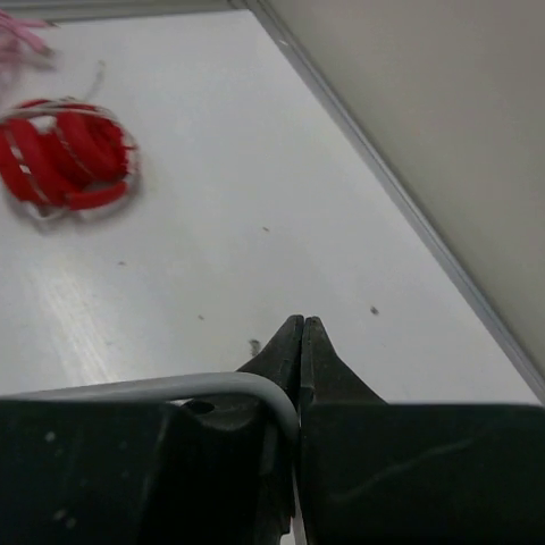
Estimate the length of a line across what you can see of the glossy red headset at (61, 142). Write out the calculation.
Actual size: about 12.6 cm
Endpoints: (52, 101), (77, 210)
Size in pixels = sqrt((77 - 52)^2 + (210 - 101)^2) = 112 px
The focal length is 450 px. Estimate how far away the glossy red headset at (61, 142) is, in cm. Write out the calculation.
Depth = focal length * actual size / size in pixels = 450 * 12.6 / 112 = 50.6 cm
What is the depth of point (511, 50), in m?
0.51
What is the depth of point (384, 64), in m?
0.67
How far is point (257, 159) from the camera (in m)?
0.63
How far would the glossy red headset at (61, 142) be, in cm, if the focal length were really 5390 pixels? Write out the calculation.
Depth = focal length * actual size / size in pixels = 5390 * 12.6 / 112 = 606.4 cm
